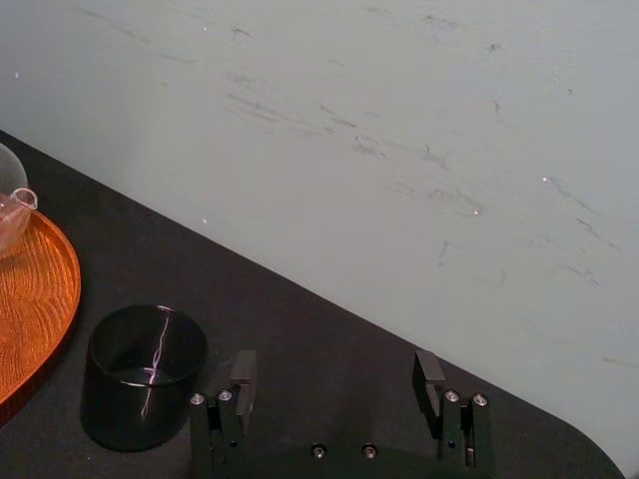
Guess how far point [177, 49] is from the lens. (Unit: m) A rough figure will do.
0.41
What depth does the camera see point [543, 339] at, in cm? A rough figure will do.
41
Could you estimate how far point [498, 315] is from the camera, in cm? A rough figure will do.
41
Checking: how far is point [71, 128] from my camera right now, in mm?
481
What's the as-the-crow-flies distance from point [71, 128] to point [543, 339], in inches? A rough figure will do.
24
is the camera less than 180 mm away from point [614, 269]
Nope
